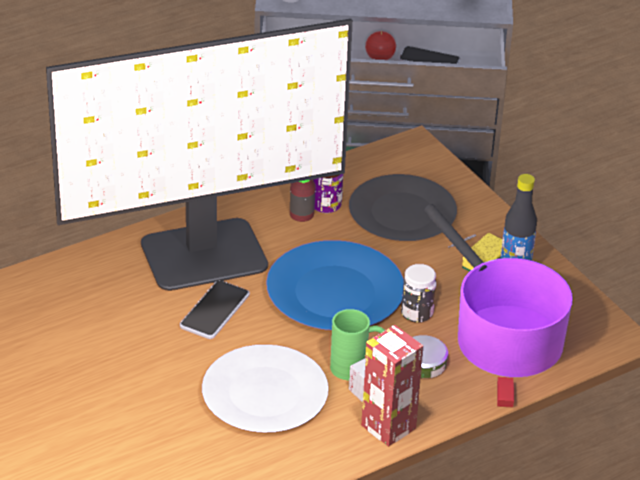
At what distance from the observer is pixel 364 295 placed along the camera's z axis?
11.761 ft

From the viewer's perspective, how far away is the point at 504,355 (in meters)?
3.399

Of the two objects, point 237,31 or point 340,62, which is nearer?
point 340,62

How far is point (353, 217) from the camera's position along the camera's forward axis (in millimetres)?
3749

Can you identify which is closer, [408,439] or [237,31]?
[408,439]

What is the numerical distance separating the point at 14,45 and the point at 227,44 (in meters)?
2.448

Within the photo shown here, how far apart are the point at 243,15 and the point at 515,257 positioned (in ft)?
8.075

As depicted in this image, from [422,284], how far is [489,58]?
1.576m

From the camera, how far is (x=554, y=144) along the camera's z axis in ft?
17.689

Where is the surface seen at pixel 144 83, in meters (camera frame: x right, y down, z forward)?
(-0.311, -0.277, 3.365)

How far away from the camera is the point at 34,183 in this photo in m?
5.173

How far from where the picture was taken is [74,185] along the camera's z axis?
11.331ft

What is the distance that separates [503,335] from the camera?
11.052 ft

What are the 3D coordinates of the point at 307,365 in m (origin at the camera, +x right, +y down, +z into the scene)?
(-0.022, 0.226, 3.418)

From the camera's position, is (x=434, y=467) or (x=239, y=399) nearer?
(x=239, y=399)

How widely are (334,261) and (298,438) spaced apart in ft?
1.565

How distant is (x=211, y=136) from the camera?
3488 mm
